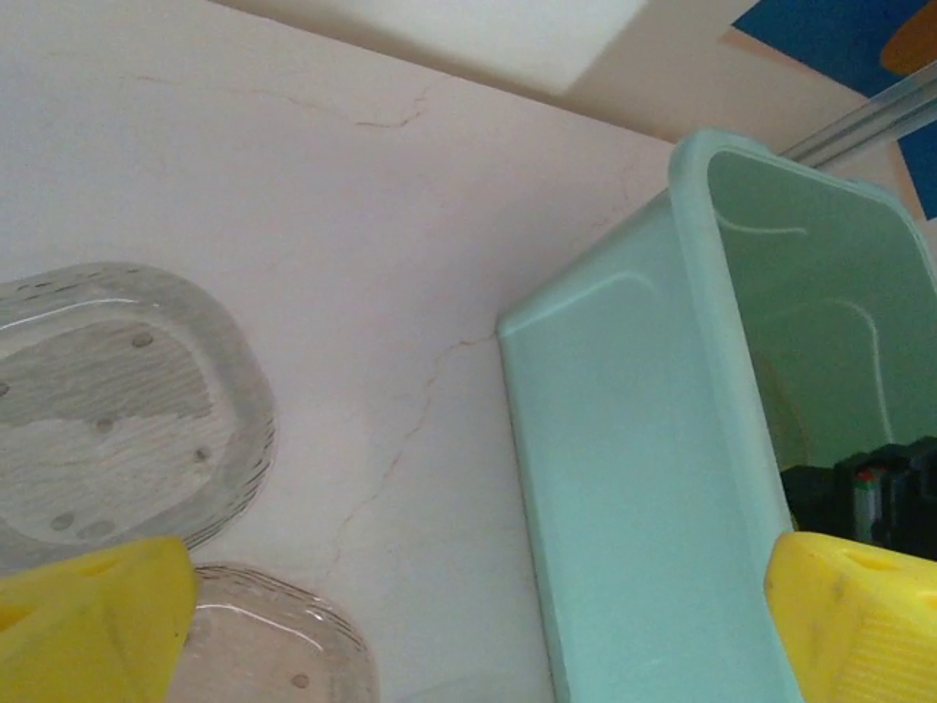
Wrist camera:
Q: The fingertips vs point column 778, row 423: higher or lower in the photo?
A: Lower
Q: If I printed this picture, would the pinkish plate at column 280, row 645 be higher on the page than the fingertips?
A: No
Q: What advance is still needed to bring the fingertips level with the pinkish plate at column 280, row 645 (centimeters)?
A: 12.3 cm
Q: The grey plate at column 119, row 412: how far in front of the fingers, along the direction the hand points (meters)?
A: 0.167 m
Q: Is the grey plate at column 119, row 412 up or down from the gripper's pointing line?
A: Down
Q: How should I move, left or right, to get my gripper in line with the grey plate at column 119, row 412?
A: Left
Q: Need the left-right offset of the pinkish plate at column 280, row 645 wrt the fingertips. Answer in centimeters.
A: Left 9.7 cm
